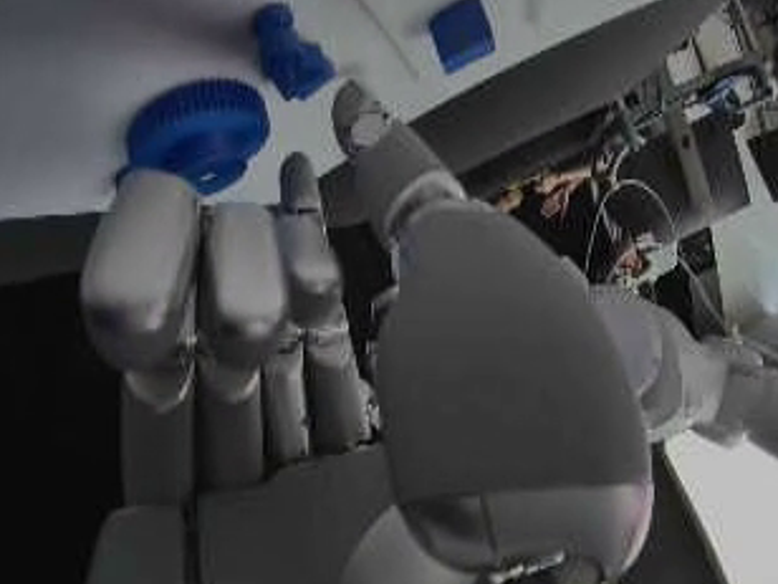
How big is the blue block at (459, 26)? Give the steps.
Physical size ~ 1.9 cm
Edge pixels: (451, 4), (472, 60)
Size in pixels = sqrt((472 - 451)**2 + (60 - 4)**2) = 60 px
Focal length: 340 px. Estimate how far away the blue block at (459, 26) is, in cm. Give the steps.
Depth = focal length * physical size / size in pixels = 340 * 1.9 / 60 = 10.8 cm
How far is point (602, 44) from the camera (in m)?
0.224
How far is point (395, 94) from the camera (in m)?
0.186
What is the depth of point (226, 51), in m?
0.100
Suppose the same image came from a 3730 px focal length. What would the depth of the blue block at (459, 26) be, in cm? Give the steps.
Depth = focal length * physical size / size in pixels = 3730 * 1.9 / 60 = 118.1 cm
